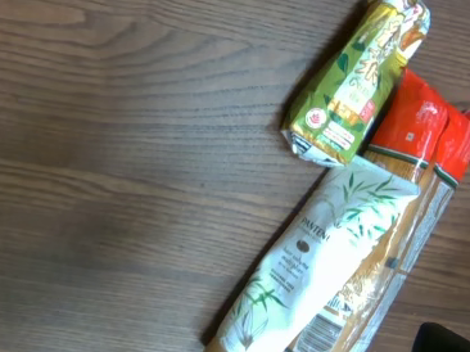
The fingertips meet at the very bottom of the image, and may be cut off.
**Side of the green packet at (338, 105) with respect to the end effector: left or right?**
right

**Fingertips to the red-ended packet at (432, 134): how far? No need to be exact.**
about 0.29m

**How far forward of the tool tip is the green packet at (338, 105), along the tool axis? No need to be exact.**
about 0.23m

